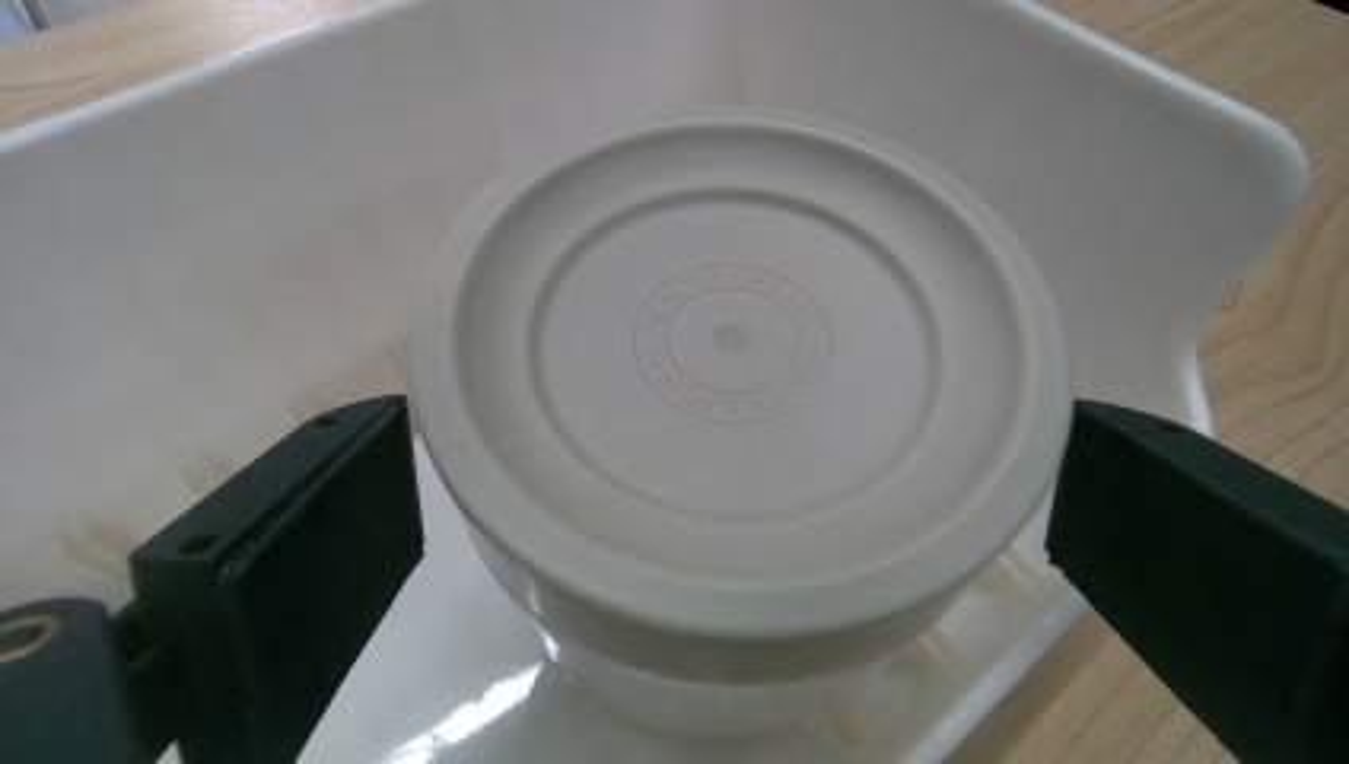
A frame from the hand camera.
Q: Judging by the image, how wide do you think the pale round lid located at (742, 358) is? Answer in a sentence.
A: The true width of the pale round lid located at (742, 358) is 75 mm.
